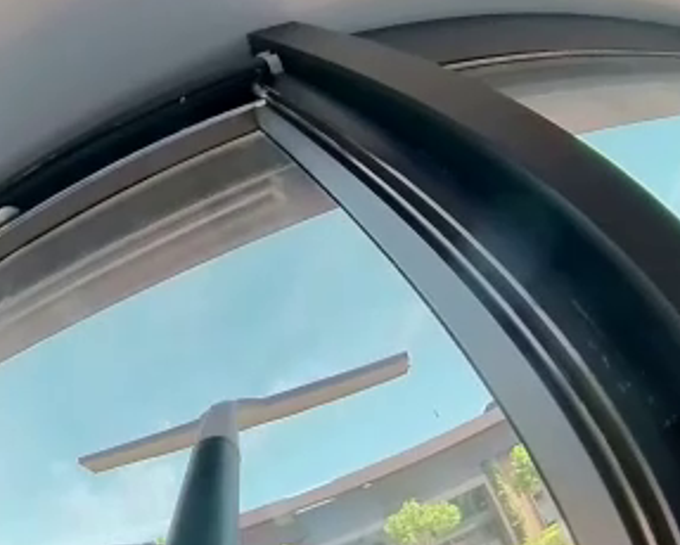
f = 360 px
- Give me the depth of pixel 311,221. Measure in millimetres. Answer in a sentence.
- The estimated depth of pixel 311,221 from the camera is 396 millimetres.
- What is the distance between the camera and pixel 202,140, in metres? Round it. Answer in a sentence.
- Pixel 202,140 appears at a camera distance of 0.44 metres.
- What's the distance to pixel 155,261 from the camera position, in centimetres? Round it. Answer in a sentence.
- From the viewpoint of this photo, pixel 155,261 is 39 centimetres away.
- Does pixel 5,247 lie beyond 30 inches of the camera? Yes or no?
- no
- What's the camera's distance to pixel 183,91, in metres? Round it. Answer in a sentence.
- The camera is separated from pixel 183,91 by 0.40 metres.
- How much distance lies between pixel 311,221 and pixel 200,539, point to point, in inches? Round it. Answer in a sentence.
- Pixel 311,221 and pixel 200,539 sit about 13 inches from each other.
